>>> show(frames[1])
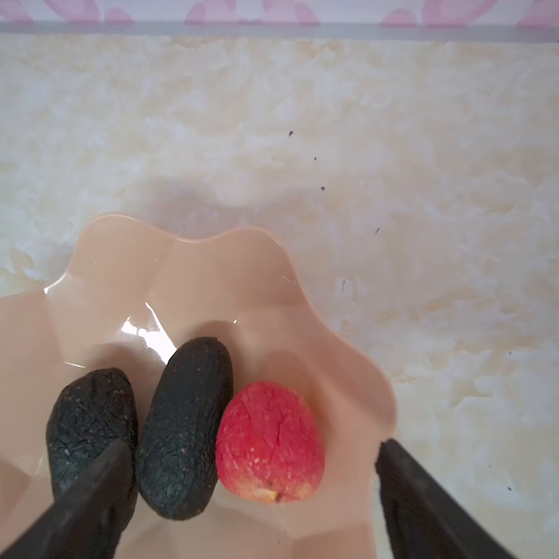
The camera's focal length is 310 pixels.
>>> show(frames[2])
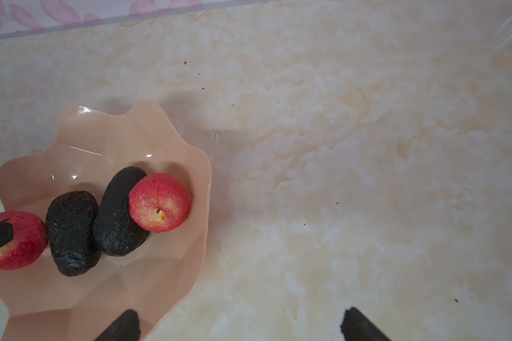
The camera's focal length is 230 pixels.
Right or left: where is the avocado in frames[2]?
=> left
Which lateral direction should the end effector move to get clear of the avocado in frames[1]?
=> right
